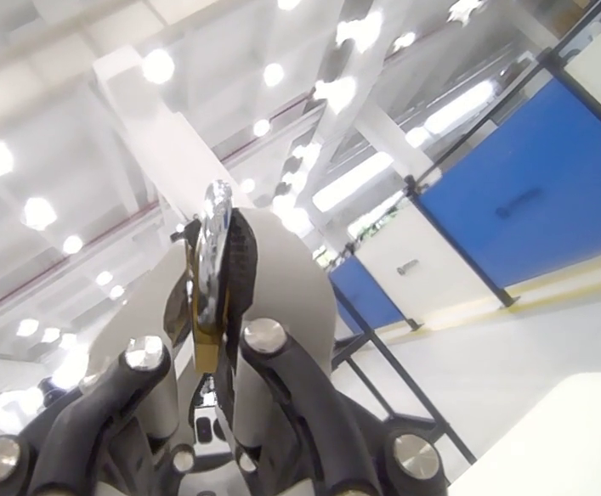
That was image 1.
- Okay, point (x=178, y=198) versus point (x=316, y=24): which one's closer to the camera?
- The closer one is point (x=178, y=198).
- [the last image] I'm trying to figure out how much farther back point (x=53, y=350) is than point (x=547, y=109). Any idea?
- Depth difference is 3.90 m.
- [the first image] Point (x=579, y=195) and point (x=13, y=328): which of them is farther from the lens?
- The farther one is point (x=13, y=328).
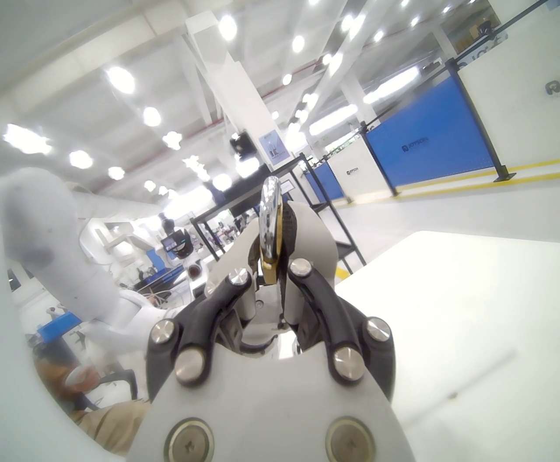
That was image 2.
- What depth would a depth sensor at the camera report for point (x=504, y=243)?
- That's 0.42 m.
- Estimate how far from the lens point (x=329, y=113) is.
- It's roughly 5.96 m from the lens.
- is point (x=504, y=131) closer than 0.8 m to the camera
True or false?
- False
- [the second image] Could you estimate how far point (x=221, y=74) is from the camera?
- 2.73 m or so.
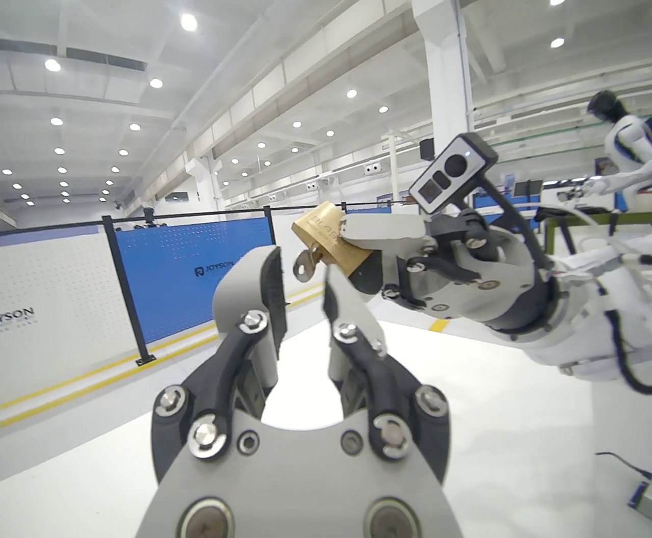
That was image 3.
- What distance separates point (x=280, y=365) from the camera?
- The camera is 0.56 m from point (x=280, y=365).
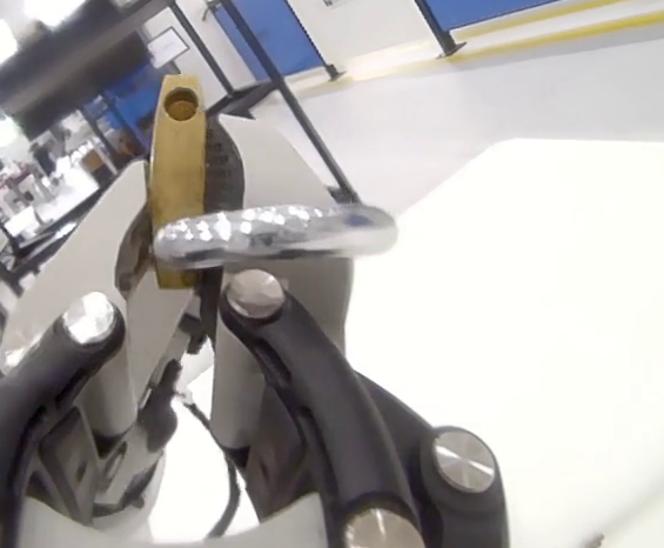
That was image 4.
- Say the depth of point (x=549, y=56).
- About 2.49 m.
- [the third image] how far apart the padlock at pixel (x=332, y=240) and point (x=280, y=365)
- My estimate is 0.48 m.
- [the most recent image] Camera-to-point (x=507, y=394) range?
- About 0.46 m.
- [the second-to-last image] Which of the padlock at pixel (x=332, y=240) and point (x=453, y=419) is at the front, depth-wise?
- Closer: the padlock at pixel (x=332, y=240)
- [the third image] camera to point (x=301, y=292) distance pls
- Close to 3.08 m.
